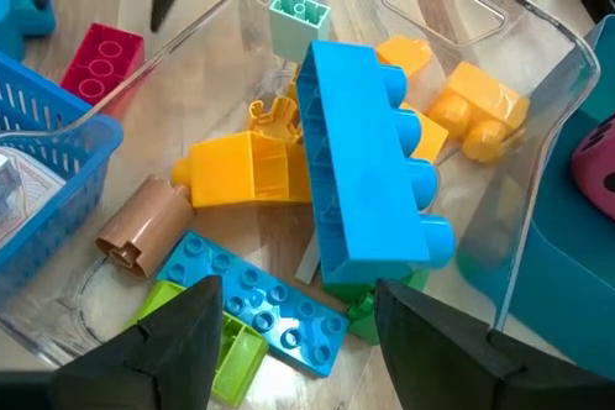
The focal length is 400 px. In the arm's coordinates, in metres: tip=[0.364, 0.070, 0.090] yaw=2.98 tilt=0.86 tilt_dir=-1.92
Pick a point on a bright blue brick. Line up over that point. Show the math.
Bright blue brick: at (301, 326)
Where the gripper would land: (246, 348)
Gap right in the image ≈ 0.030 m
Gap up in the image ≈ 0.014 m
Image right, in the arm's axes = (cos(yaw), sin(yaw)) = (cos(2.98), sin(2.98)) = (-0.987, 0.161)
Image up, in the arm's axes = (-sin(yaw), cos(yaw)) = (-0.161, -0.987)
Move = gap right × image right + gap up × image up = 0.030 × (-0.987, 0.161) + 0.014 × (-0.161, -0.987) = (-0.032, -0.009) m
New position = tip + move = (0.364, 0.070) + (-0.032, -0.009) = (0.332, 0.061) m
Distance to move = √((-0.032)² + (-0.009)²) = 0.033 m
Lined up before the move (within 0.02 m)? 0.033 ≥ 0.02, so no
